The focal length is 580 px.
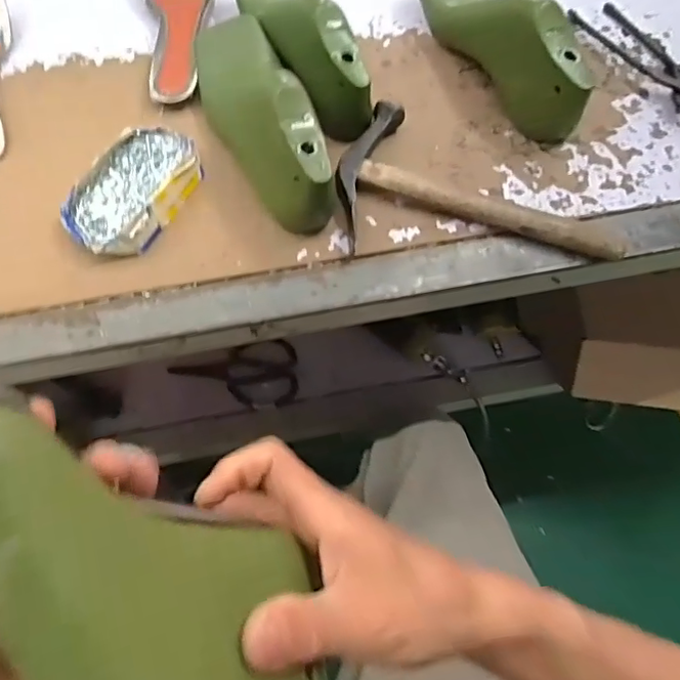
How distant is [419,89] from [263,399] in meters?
0.457

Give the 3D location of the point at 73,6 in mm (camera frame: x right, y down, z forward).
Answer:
(-300, -375, 561)

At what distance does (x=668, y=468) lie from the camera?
1.207 meters

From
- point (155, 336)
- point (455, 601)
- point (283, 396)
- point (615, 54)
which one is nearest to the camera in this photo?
point (455, 601)

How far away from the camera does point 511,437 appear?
1.195m

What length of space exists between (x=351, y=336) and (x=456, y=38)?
0.422 meters

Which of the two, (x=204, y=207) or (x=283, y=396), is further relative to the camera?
(x=283, y=396)

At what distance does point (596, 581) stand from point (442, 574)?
966 mm

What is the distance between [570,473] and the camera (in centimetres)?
118.0

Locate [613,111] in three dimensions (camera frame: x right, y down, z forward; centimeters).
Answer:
(25.4, -21.9, 56.3)

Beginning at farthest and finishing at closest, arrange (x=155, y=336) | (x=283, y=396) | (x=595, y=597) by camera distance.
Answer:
(x=595, y=597) > (x=283, y=396) > (x=155, y=336)

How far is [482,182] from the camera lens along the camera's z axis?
0.513 m

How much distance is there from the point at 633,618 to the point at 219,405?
30.43 inches

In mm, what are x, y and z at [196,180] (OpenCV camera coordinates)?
(-128, -141, 483)

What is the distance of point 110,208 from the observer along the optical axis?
0.453 m

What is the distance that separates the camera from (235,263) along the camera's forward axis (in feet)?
1.498

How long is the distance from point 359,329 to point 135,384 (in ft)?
1.068

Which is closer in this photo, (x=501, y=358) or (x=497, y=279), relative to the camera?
(x=497, y=279)

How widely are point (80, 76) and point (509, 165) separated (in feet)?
1.397

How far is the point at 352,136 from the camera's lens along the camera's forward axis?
49.2 centimetres

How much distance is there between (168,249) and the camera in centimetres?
46.0

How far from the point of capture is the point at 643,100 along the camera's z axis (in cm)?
57.1
